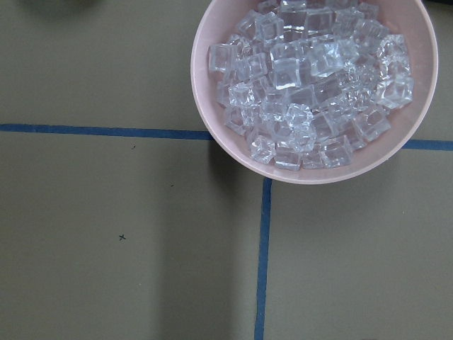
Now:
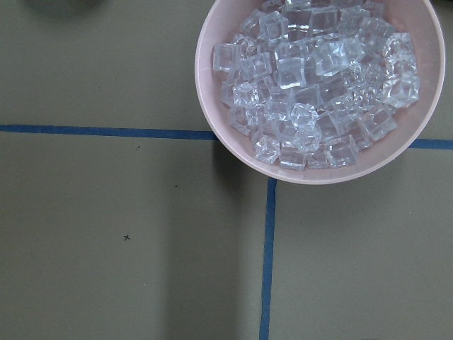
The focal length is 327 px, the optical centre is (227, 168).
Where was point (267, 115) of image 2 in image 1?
[263, 116]
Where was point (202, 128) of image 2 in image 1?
[198, 128]
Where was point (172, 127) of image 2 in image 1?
[167, 126]
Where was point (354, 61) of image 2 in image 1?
[349, 63]
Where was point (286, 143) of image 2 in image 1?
[281, 143]
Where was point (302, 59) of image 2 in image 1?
[297, 59]
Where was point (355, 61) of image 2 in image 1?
[350, 63]
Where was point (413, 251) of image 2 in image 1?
[406, 251]
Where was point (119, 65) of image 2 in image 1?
[114, 65]
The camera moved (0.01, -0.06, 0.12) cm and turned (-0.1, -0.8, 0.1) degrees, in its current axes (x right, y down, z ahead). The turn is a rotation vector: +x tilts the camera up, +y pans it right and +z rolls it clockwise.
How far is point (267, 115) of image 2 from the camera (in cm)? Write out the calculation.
Same point in image 1: (263, 116)
Lens distortion: small
Corrected for the turn = (263, 116) rotated by (0.1, 0.8, -0.1) degrees = (268, 115)
Shift in x = 268 - 267 = 1 px, too small to triangulate
Depth ≈ 31.2 cm
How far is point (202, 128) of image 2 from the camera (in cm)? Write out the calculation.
Same point in image 1: (198, 128)
Lens distortion: small
Corrected for the turn = (198, 128) rotated by (0.1, 0.8, -0.1) degrees = (203, 128)
Shift in x = 203 - 202 = 1 px, too small to triangulate
Depth ≈ 38.2 cm
